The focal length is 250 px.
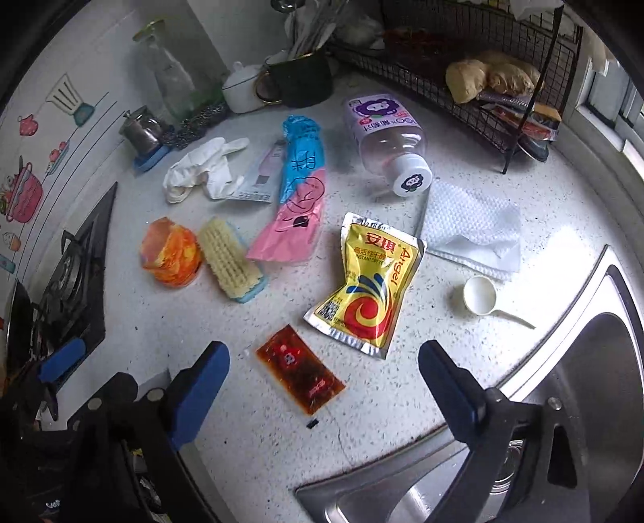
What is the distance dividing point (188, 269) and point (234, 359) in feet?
0.33

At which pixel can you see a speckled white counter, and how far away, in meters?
(281, 434), 0.163 meters

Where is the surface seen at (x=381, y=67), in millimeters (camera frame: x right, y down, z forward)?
(83, -300, 254)

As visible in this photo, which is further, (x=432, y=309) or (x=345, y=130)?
(x=345, y=130)

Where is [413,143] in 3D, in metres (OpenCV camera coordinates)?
(0.079, -0.115, 0.184)

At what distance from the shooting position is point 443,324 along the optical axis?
0.544ft

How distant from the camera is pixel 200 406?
0.07m

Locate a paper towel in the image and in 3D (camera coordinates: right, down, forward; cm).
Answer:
[470,228], at (12.2, -3.8, 17.6)

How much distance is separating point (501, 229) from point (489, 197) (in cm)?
3.6

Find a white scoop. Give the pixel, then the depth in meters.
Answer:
(483,301), 0.156 meters

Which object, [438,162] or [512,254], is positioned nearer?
[512,254]

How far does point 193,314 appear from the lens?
22.1cm

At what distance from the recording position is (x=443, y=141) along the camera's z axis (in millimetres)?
227

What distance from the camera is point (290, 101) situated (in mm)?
301

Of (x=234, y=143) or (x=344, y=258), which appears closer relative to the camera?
(x=344, y=258)

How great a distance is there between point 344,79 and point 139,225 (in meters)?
0.42

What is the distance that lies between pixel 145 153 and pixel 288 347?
19.08 inches

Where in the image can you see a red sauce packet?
(300, 373)

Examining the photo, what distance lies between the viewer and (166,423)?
0.06 metres

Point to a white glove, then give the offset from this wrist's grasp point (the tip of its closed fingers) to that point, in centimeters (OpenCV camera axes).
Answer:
(201, 169), offset (-14.8, -16.2, 11.9)

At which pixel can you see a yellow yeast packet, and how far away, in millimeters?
(368,288), 178 millimeters

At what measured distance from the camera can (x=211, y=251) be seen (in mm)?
208

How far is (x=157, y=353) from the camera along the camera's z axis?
0.22m
